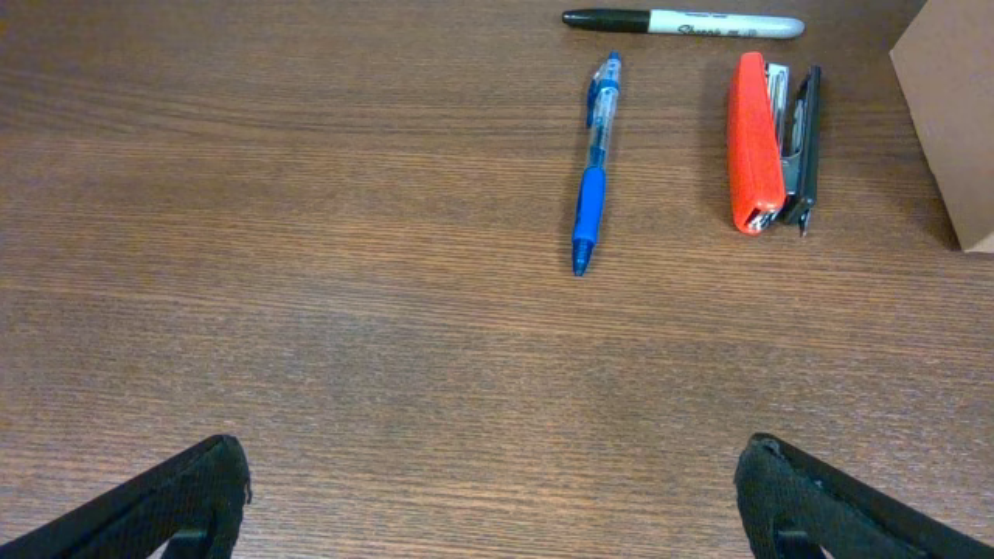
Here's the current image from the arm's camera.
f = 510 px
[INFO] left-right and up-down from the gripper axis to the orange stapler at pixel (x=771, y=165): Right 12.2 centimetres, up 2.0 centimetres.
[INFO] left-right and up-down from the gripper axis to the blue pen at pixel (x=601, y=93): Right 5.5 centimetres, up 4.4 centimetres.
[INFO] distance from camera to the orange stapler at pixel (x=771, y=165): 22.4 centimetres.
